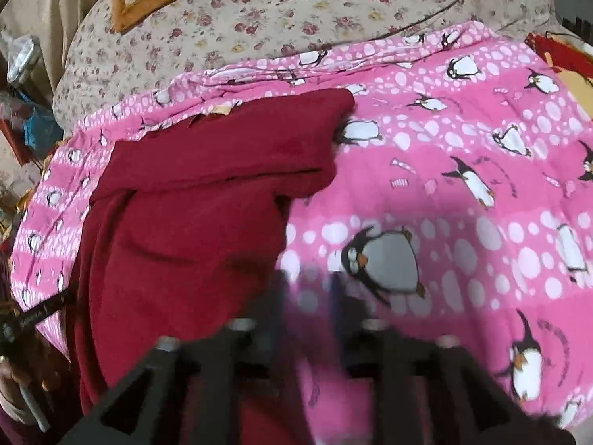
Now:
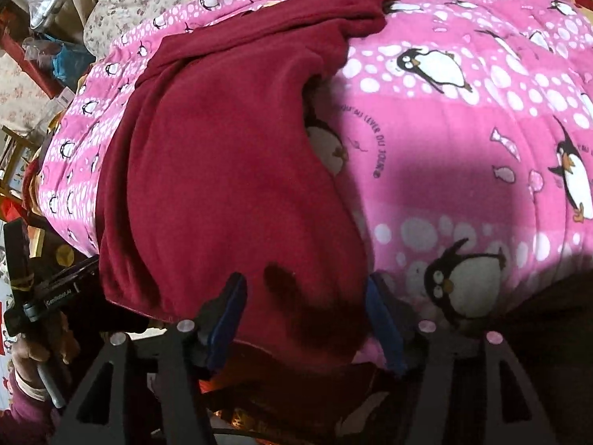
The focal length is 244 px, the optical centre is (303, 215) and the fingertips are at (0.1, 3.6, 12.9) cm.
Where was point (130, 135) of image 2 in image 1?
[87, 275]
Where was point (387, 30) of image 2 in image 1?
[337, 186]
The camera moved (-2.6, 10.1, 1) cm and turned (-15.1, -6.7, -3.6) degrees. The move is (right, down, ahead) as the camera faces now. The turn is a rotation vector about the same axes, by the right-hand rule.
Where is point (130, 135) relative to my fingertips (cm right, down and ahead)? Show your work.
Match in image 1: (87, 275)
Lens distortion: too large to triangulate
Depth ≈ 22.5 cm
Right of the camera ≈ -20.7 cm
Down from the camera ≈ -9.5 cm
Offset = (right, down, depth) − fingertips = (-20.7, -9.5, 22.5) − (0.1, 3.6, 12.9) = (-20.8, -13.1, 9.6) cm
Would closing now pinch that exact spot? no
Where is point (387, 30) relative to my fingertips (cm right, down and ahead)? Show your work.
Match in image 1: (337, 186)
Lens distortion: too large to triangulate
Depth ≈ 16.6 cm
Right of the camera ≈ 7.7 cm
Down from the camera ≈ -17.0 cm
Offset = (right, down, depth) − fingertips = (7.7, -17.0, 16.6) − (0.1, 3.6, 12.9) = (7.6, -20.6, 3.7) cm
Would closing now pinch that exact spot? no
